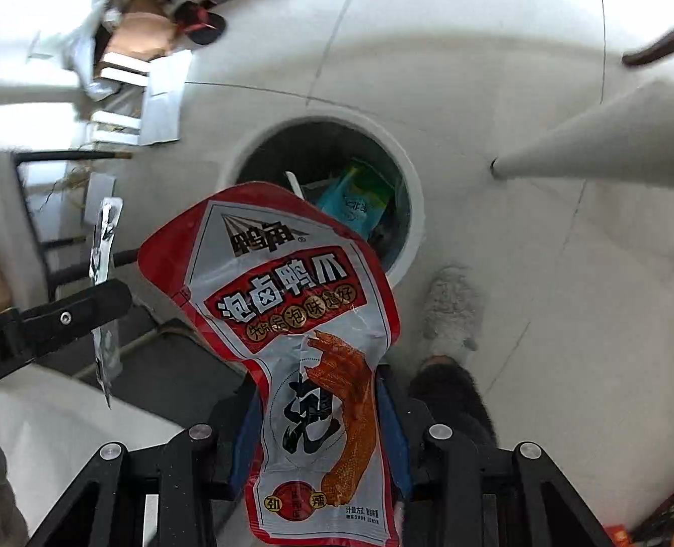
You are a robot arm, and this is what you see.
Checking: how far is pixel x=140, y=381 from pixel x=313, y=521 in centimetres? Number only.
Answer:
61.4
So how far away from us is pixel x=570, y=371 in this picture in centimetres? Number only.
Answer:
51.4
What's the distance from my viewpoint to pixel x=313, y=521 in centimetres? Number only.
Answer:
7.9
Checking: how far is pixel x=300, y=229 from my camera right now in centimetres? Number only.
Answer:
10.9
